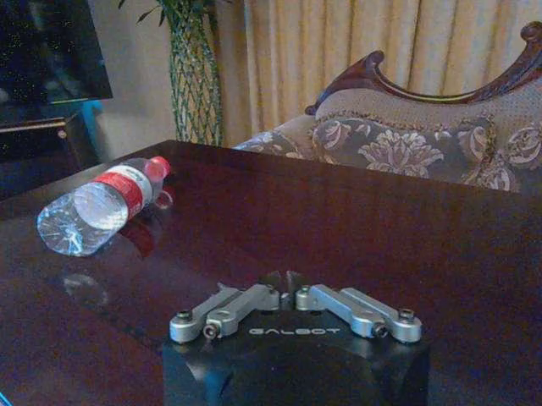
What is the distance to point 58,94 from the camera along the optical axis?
1981 mm

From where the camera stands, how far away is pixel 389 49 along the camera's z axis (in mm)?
1902

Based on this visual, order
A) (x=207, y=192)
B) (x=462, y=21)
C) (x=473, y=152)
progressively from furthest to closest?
(x=462, y=21) > (x=473, y=152) > (x=207, y=192)

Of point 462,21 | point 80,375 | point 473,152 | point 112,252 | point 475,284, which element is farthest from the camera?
point 462,21

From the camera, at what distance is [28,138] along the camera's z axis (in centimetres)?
189.5

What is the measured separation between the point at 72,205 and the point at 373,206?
0.323 meters

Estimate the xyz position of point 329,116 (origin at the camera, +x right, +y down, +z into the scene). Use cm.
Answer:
(27.8, -39.7, 146.9)

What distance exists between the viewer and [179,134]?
83.92 inches

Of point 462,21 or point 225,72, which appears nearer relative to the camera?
point 462,21

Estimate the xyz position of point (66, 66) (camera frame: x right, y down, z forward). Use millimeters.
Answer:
(-1189, -825, 1941)

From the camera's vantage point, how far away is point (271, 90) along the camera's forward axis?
239.3 cm

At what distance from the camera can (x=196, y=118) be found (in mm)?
2185

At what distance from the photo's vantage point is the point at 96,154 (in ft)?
7.947

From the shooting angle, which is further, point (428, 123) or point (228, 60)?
point (228, 60)

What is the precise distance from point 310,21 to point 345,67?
365mm

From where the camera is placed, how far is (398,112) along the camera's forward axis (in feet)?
4.743

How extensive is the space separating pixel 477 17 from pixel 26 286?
211.3cm

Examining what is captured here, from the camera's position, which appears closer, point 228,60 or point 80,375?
point 80,375

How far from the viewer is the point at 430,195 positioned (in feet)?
1.341

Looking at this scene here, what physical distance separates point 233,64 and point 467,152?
72.34 inches

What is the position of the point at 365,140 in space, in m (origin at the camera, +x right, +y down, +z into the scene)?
(0.408, -0.269, 1.373)

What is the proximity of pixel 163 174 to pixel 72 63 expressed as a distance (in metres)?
1.983

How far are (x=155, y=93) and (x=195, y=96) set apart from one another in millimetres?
748
